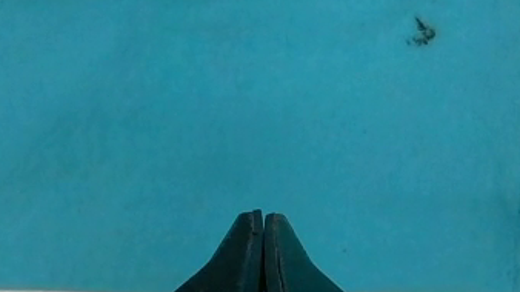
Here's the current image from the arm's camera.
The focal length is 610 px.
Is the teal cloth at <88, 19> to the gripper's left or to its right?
left
